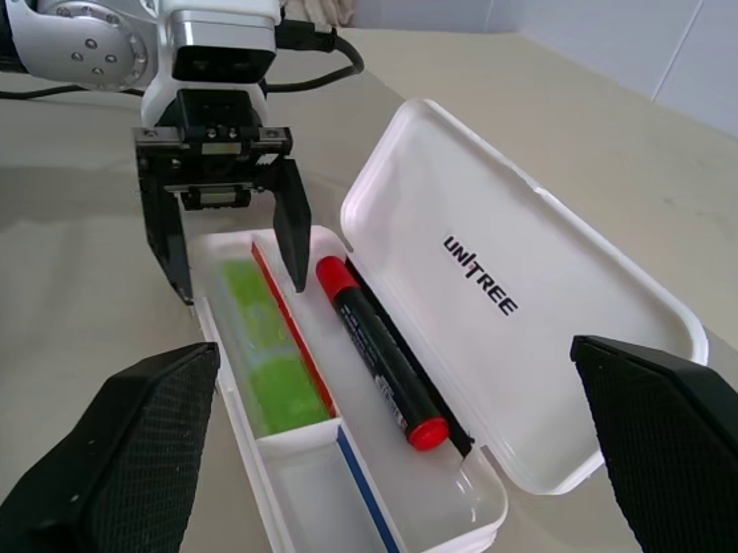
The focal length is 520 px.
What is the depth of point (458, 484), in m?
0.218
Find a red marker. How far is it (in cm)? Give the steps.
Position in the image: (424, 425)
Edges: (365, 361), (395, 343)
Apparent span = sqrt((395 - 365)^2 + (361 - 343)^2) = 35 px
Real span: about 1.6 cm
Distance = focal length * real span / apparent span = 520 * 1.6 / 35 = 23.8 cm
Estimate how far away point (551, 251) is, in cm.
22.9
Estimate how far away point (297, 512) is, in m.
0.201
